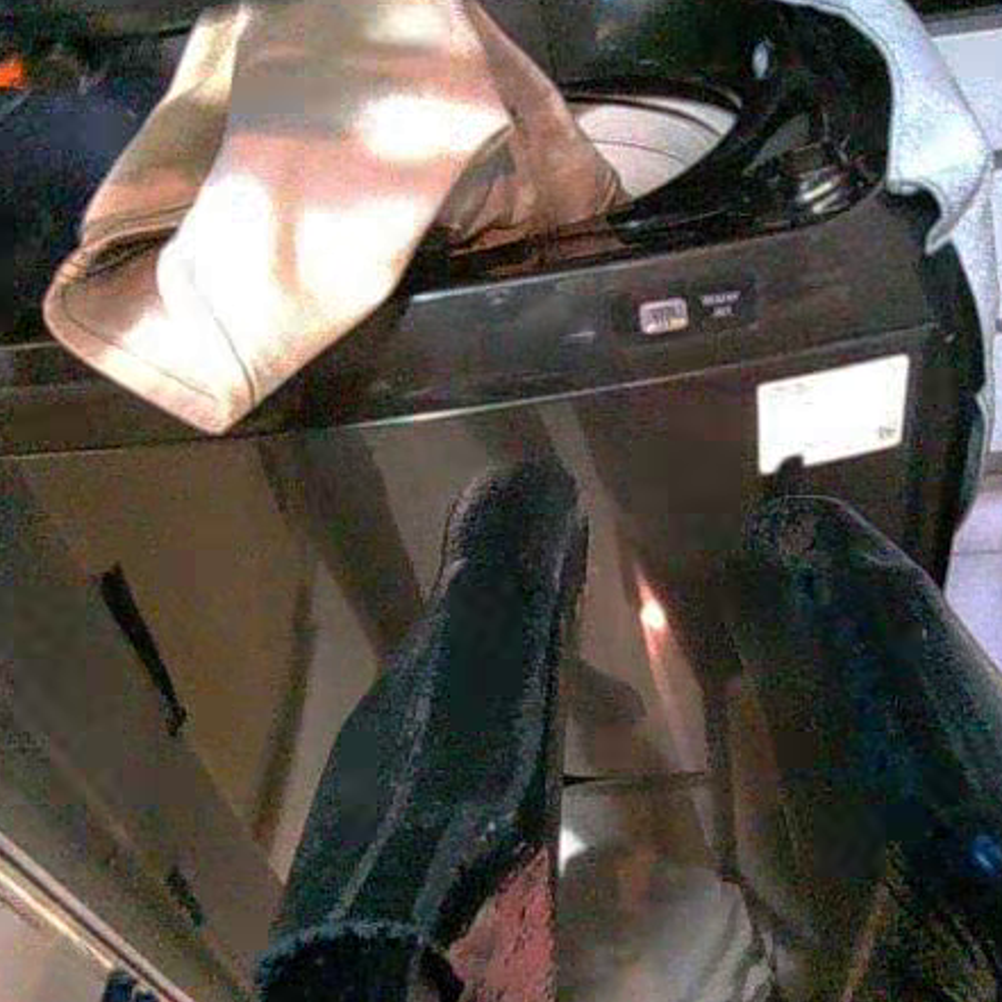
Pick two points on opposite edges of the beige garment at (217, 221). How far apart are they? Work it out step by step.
True size ≈ 21.9 cm
Opposite edges: (45, 321), (518, 49)
Apparent size = √((518 − 45)² + (321 − 49)²) = 546 px
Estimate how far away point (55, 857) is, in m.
0.636
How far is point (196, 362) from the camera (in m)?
0.327
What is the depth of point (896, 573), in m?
0.080
